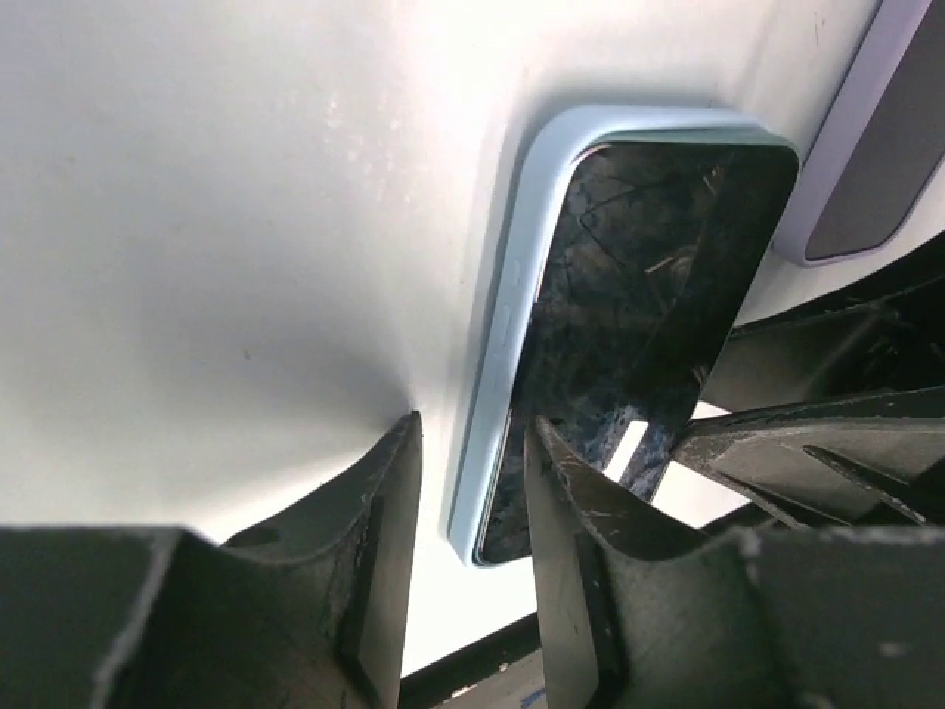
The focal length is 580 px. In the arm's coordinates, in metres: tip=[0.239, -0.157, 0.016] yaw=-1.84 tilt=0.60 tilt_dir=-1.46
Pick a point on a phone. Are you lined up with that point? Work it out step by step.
Phone: pixel (647, 207)
Spot straight below the gripper: (451, 405)
Gap right in the image ≈ 0.045 m
Gap up in the image ≈ 0.052 m
Image right, in the arm's axes = (cos(yaw), sin(yaw)) = (cos(-1.84), sin(-1.84)) = (-0.266, -0.964)
Image up, in the arm's axes = (-sin(yaw), cos(yaw)) = (0.964, -0.266)
Move = gap right · image right + gap up · image up = 0.045 · (-0.266, -0.964) + 0.052 · (0.964, -0.266) = (0.038, -0.057) m
Goal = tip + move = (0.239, -0.157) + (0.038, -0.057) = (0.277, -0.214) m
Length of the move = √(0.038² + (-0.057)²) = 0.069 m
Lined up (within 0.02 m)? 0.069 ≥ 0.02, so no
